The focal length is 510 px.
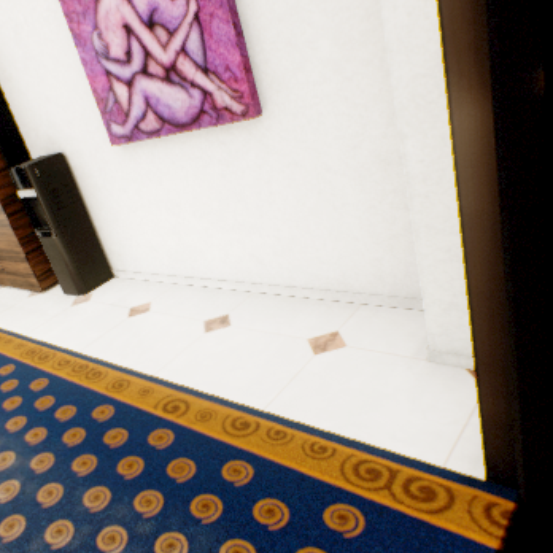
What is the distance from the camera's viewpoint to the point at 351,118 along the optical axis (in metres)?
2.38

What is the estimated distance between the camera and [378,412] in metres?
2.04

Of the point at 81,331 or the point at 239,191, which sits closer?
the point at 239,191

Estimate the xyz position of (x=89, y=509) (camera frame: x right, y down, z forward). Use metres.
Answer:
(-0.72, 0.90, 1.85)

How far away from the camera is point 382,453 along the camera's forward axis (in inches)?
72.2

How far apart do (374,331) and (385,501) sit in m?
1.02

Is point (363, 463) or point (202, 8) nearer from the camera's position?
point (363, 463)

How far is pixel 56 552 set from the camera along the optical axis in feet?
5.57

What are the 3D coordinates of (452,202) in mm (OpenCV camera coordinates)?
(597, -254, 1887)

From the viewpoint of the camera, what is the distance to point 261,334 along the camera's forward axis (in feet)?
9.12

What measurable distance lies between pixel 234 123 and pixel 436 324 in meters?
1.47

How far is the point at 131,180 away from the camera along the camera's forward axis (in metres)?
3.49

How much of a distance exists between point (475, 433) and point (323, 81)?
158 cm

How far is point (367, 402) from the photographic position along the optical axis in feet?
6.90

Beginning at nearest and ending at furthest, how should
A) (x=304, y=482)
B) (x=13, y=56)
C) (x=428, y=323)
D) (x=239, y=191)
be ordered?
(x=304, y=482) < (x=428, y=323) < (x=239, y=191) < (x=13, y=56)

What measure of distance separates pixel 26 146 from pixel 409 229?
3.24 meters

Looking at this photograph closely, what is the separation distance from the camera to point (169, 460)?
6.61 feet

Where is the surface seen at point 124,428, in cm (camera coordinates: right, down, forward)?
(-71, 71, 226)

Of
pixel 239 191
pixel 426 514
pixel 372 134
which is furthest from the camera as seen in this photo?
pixel 239 191

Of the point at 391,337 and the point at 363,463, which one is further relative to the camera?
the point at 391,337

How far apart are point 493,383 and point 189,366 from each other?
62.0 inches

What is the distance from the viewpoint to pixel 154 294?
11.9ft

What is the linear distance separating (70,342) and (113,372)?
69 centimetres
